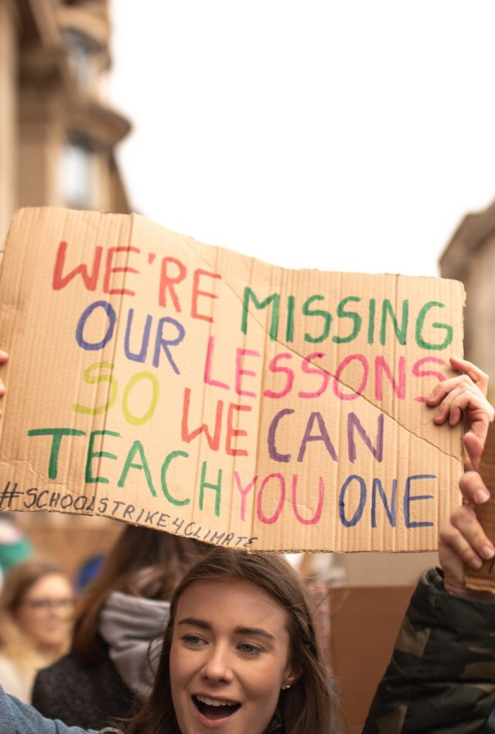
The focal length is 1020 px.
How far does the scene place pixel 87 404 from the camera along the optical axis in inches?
83.7

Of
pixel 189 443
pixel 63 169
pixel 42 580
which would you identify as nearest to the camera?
pixel 189 443

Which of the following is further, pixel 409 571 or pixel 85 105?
pixel 85 105

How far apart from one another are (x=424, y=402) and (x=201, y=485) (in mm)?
517

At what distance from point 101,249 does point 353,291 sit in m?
0.58

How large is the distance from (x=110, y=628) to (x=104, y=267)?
1089 mm

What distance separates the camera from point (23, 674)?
4.85 meters

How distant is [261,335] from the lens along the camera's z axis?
2.28 m

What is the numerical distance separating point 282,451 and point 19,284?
2.24ft

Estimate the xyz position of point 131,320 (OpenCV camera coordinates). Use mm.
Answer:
(-253, -100, 2209)

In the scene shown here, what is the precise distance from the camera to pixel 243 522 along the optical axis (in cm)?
214

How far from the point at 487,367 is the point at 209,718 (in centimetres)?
1835

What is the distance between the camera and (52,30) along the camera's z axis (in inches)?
765

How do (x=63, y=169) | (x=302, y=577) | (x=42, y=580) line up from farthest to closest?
(x=63, y=169) → (x=42, y=580) → (x=302, y=577)

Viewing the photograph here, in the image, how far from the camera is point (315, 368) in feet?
7.43

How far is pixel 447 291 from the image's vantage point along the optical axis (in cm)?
233

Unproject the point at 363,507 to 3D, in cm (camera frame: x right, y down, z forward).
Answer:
(24, 29, 213)

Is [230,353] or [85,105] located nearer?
[230,353]

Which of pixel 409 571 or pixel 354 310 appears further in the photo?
pixel 409 571

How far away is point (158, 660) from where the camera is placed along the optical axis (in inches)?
106

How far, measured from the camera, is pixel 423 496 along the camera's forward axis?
2131 millimetres

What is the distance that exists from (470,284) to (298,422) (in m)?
17.1

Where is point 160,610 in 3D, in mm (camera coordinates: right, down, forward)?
(-239, 668, 2789)
